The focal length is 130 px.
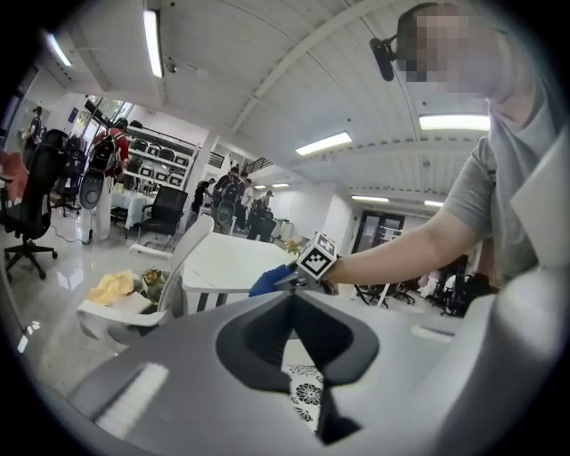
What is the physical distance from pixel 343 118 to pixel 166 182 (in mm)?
3431

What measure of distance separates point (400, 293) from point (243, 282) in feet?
13.512

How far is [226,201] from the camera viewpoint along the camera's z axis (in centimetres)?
235.5

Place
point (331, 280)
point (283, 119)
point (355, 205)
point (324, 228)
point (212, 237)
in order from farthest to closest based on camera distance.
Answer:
point (355, 205)
point (324, 228)
point (283, 119)
point (212, 237)
point (331, 280)

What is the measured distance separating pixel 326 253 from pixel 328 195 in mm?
4234

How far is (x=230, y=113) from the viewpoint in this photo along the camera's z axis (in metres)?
2.243

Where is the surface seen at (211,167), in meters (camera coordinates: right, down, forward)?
(-4.542, -3.546, 7.026)

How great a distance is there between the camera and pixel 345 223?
4.695 meters

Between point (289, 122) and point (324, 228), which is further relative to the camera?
point (324, 228)

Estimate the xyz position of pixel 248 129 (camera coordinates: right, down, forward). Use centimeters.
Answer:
(-93.0, -234.6, 274.8)

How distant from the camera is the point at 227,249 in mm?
670

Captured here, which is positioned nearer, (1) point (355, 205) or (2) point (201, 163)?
(2) point (201, 163)

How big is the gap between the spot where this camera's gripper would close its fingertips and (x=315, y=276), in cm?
20.7

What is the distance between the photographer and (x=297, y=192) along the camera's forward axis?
5.109 metres

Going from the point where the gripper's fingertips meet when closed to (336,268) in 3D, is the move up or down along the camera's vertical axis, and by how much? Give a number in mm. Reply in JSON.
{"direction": "down", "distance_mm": 48}

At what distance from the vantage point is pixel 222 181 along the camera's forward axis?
227.9cm

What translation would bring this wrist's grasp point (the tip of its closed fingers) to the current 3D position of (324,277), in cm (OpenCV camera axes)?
(8.4, 7.2, 20.8)

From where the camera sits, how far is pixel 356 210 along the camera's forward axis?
489.6cm

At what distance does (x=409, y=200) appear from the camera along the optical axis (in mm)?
3334

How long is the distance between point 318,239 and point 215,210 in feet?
7.986

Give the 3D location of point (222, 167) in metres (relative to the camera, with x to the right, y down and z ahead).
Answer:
(-3.931, -3.569, 7.236)

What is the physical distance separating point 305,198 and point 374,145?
2950 mm

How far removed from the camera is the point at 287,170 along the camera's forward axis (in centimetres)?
405.0

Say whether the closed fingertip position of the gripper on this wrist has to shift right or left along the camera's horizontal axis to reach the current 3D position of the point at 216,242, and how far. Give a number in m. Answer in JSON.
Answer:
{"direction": "left", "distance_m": 0.411}

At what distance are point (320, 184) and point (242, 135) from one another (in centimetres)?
285.4

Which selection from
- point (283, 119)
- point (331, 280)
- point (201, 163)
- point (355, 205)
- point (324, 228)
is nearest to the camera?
point (331, 280)
